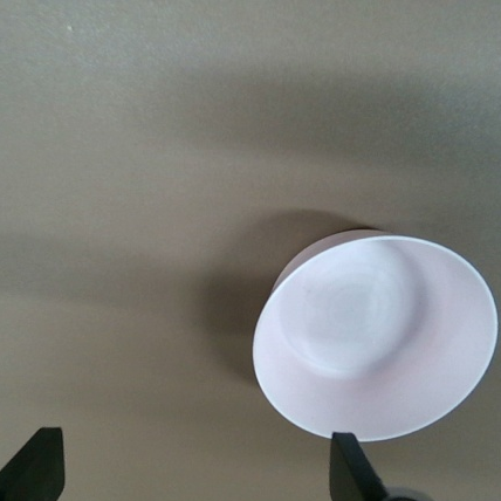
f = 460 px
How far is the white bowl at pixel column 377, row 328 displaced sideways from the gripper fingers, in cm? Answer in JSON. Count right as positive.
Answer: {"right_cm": 10.2}
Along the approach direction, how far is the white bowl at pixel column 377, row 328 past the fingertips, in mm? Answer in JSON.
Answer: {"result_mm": 113}
